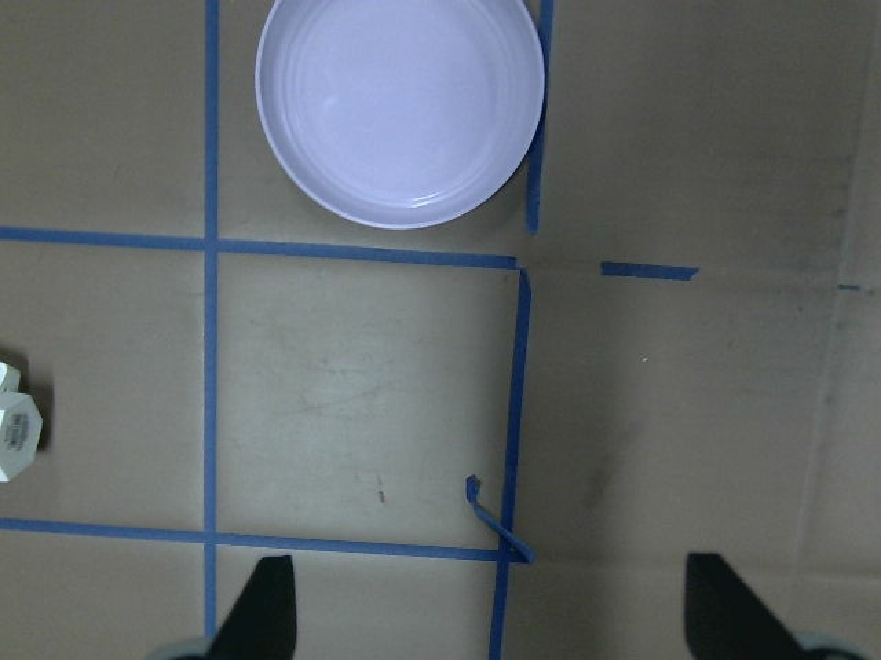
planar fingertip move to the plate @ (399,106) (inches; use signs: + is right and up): [-1.9, 7.4]
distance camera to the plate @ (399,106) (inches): 18.5
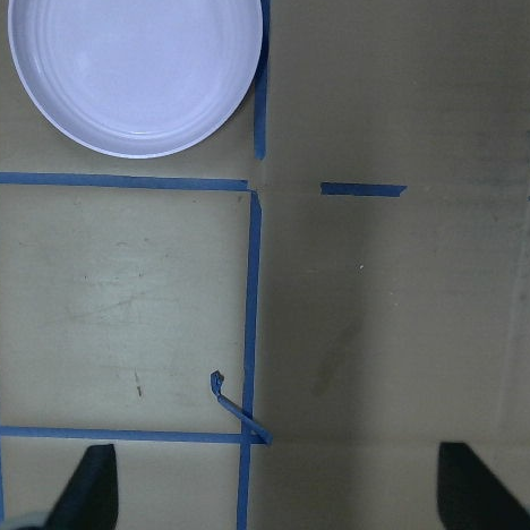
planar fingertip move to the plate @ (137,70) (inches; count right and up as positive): [-3.9, 7.2]
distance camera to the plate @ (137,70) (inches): 17.3
